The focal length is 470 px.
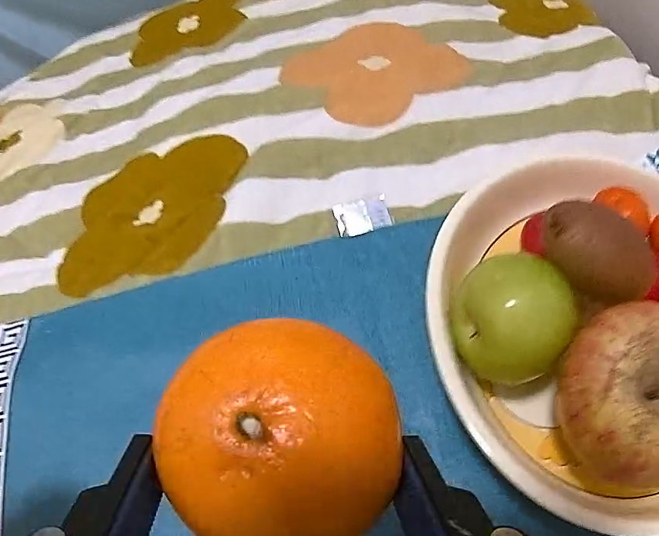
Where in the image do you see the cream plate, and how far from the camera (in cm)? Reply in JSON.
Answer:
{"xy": [439, 334], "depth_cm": 18.8}

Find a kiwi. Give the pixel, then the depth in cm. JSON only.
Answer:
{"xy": [599, 251], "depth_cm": 16.5}

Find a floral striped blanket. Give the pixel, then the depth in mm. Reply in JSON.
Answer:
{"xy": [235, 124], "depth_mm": 647}

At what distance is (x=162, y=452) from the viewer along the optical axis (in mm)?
95

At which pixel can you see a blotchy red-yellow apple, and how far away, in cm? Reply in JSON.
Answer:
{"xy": [640, 404], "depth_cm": 13.0}

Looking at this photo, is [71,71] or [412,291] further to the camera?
[71,71]

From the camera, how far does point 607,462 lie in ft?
0.439

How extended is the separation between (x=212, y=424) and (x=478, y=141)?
561 millimetres

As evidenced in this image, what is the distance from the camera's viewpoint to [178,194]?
1.929 ft

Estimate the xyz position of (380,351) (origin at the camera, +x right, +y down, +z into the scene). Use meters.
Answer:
(0.025, 0.040, 0.226)

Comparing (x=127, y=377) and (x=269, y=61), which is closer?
(x=127, y=377)

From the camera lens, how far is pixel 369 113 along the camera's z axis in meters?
0.631

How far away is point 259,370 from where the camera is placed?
0.094 metres

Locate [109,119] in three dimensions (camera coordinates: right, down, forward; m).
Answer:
(-0.387, -0.280, 0.758)

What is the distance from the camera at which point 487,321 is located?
0.573 feet

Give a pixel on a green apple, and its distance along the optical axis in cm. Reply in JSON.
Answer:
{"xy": [515, 315], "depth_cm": 16.9}

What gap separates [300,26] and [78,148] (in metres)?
0.455

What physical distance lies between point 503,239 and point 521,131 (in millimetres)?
396

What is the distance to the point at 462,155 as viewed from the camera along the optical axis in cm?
56.3

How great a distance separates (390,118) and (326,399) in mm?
584

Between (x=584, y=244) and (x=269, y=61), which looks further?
(x=269, y=61)

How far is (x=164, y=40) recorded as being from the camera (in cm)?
87.3
